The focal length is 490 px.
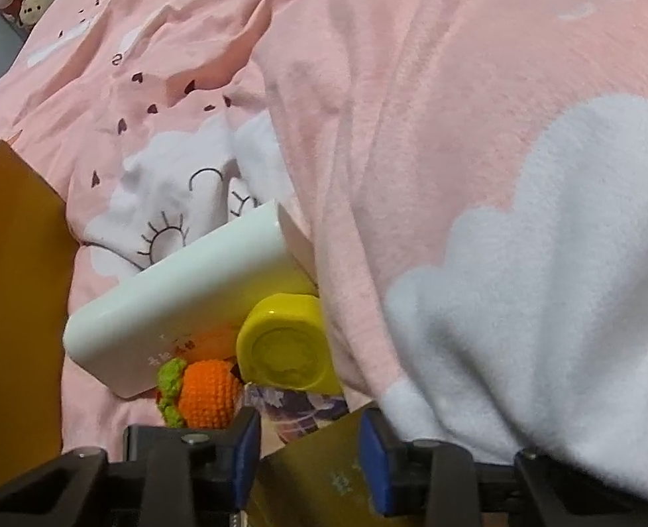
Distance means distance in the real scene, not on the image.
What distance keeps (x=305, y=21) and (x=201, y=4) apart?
251mm

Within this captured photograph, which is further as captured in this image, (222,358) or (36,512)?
(222,358)

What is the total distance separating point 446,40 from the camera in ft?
0.503

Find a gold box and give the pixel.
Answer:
(319, 486)

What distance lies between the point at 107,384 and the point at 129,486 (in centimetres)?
22.1

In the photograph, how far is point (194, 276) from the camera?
23.5cm

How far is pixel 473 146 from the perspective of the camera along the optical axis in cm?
12.4

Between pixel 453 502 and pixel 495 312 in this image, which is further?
pixel 495 312

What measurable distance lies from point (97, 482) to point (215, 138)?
27.7 centimetres

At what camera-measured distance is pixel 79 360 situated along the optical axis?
0.265 metres

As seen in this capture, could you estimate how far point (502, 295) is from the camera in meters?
0.105

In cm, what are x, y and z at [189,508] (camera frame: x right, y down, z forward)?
(-2.1, 3.7, 6.8)

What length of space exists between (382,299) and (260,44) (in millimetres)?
214

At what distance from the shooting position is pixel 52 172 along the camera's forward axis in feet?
1.431

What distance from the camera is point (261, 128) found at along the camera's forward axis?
282 mm

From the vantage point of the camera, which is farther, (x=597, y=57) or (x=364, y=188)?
(x=364, y=188)

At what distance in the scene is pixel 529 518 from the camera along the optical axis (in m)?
0.068

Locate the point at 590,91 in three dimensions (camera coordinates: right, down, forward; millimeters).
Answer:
(63, -42, 102)
